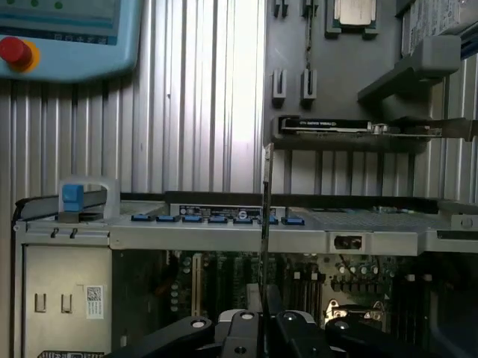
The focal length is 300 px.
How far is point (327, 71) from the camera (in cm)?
36.8
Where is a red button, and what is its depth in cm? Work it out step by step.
Location: (16, 52)
Edge pixels: (16, 37), (16, 66)
Size in pixels = 66 - 37 = 29 px
True size ≈ 3.1 cm
Depth = focal length * true size / size in pixels = 300 * 3.1 / 29 = 32.1 cm
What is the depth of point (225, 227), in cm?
21.6
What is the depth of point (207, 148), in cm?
38.2
